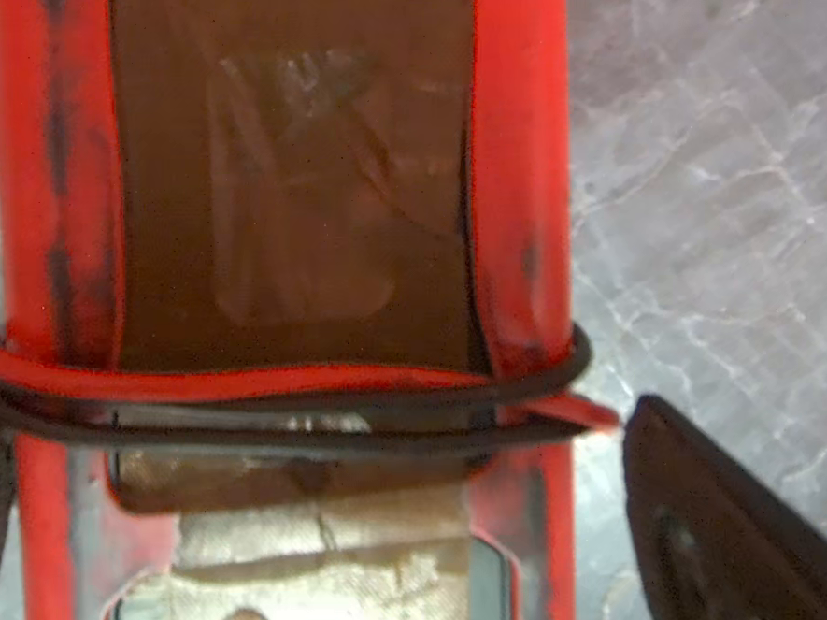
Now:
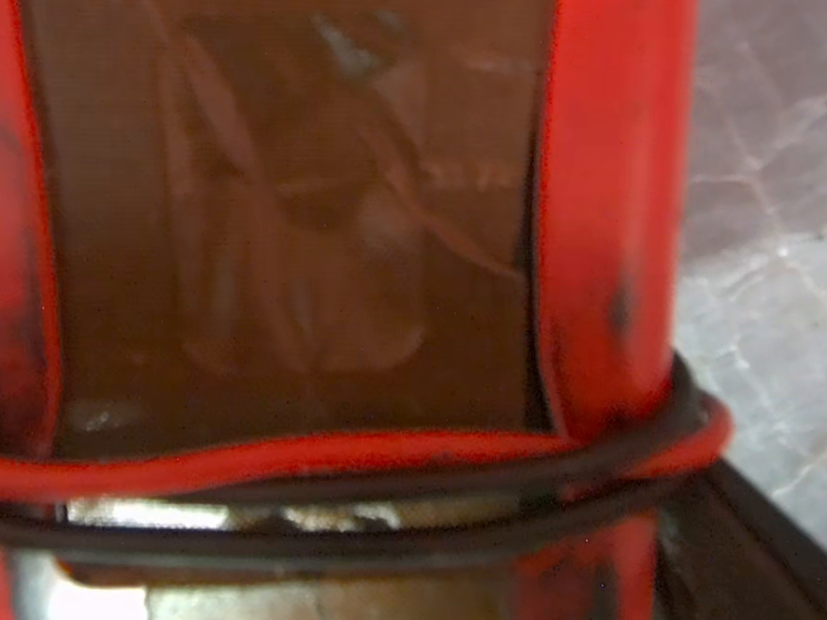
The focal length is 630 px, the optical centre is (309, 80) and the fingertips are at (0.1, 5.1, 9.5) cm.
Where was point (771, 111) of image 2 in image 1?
[781, 116]
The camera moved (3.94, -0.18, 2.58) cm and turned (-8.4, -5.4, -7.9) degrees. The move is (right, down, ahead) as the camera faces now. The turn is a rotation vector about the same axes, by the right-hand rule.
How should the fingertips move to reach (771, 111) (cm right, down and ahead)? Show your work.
In image 1: (781, 116)
Lens distortion: small
Corrected for the turn = (781, 116) rotated by (8.4, 5.4, 7.9) degrees = (874, 97)
Disparity in x = 874 - 771 = 103 px
Pixels from centre = 874 - 309 = 565 px
Depth = (focal length * move right - pixels from centre * move ahead) / disparity = (630 * 3.94 - 565 * 2.58) / 103 = (2482.2 - 1457.7) / 103 = 1024.5 / 103 = 9.9 cm
Right of the camera = (x - centre x) * depth / focal length = (771 - 309) * 9.9 / 630 = 7.3 cm
Down from the camera = (y - centre y) * depth / focal length = (111 - 80) * 9.9 / 630 = 0.5 cm
From the fingertips = (right, down, depth) - fingertips = (7.3, 0.5, 9.9) - (0.1, 5.1, 9.5) = (7.2, -4.6, 0.4) cm
If I closed now, would that point be between the fingertips? no
